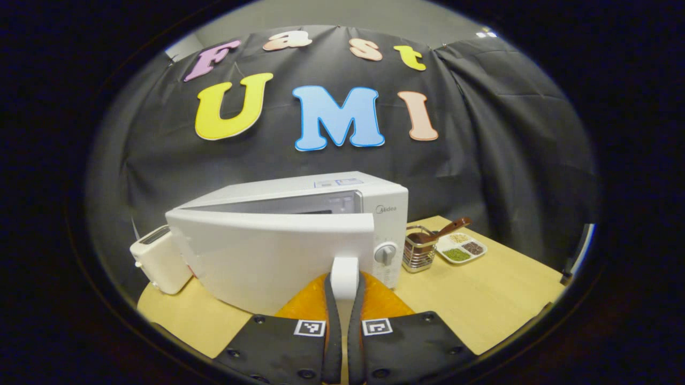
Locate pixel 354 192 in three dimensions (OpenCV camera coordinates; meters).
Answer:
(0.016, -0.006, 0.248)

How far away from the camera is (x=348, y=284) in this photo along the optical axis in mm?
111

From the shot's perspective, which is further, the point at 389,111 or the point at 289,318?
the point at 389,111

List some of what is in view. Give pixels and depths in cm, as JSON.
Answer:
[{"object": "door handle", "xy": [344, 275], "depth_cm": 11.7}]

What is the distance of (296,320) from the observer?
0.216ft

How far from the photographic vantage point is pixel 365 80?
607 millimetres

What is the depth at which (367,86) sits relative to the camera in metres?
0.61

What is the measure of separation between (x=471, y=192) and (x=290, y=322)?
1.08 m

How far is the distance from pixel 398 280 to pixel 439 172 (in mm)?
625

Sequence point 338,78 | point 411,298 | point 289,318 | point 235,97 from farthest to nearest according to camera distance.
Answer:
point 338,78
point 235,97
point 411,298
point 289,318

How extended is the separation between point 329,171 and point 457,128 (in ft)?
2.60

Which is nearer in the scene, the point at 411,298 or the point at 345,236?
the point at 345,236

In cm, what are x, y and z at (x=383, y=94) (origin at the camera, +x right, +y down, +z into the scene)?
(18.4, -52.4, 63.7)

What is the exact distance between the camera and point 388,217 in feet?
0.85

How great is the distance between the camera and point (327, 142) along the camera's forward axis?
0.61 meters

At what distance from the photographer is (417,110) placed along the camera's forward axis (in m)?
0.69

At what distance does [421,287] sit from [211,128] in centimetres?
88.8

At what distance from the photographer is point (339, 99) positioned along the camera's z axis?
0.59 meters
